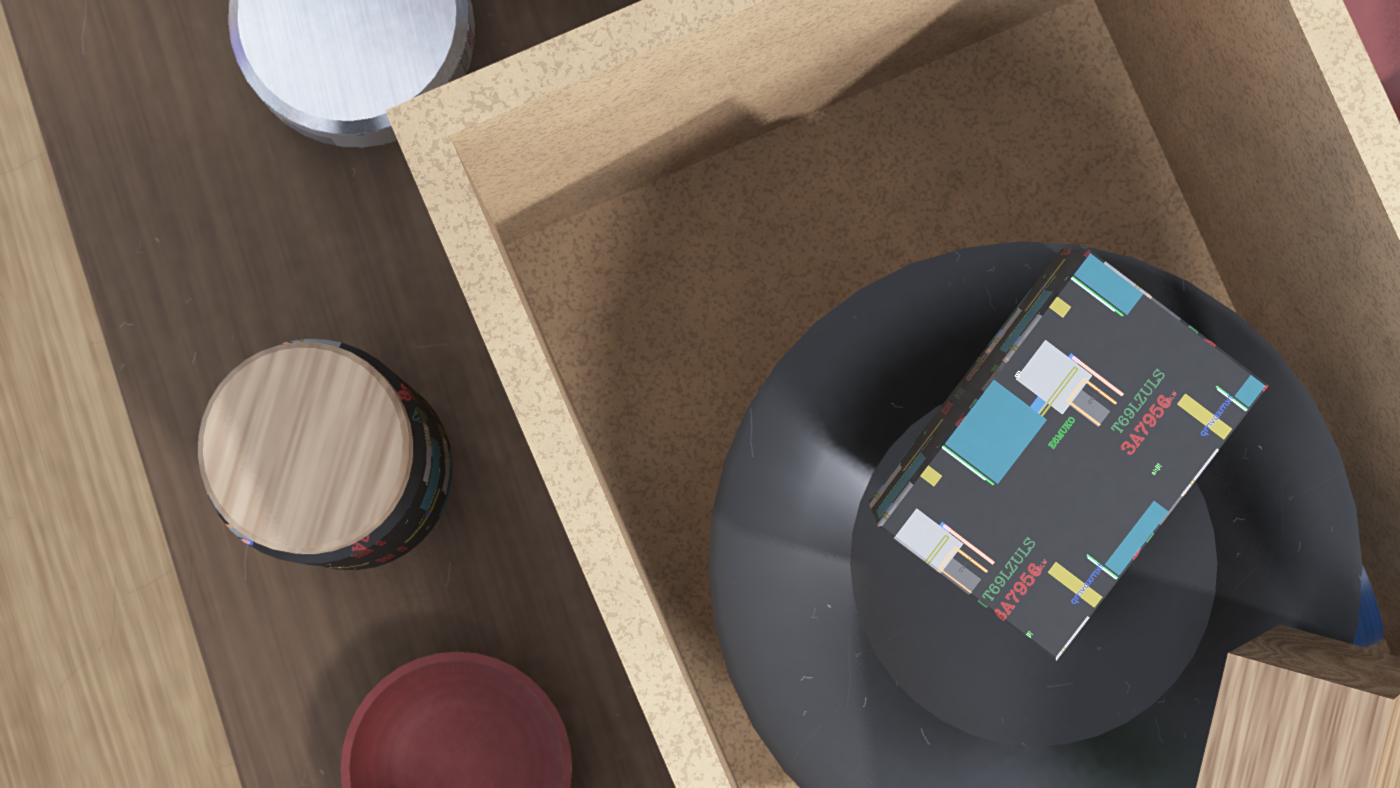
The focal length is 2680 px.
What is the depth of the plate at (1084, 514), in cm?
84.5
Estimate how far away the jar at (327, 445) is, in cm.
86.5
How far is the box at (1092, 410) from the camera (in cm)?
76.5
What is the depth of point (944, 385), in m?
0.865
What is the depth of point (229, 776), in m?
1.846
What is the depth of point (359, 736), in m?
0.935
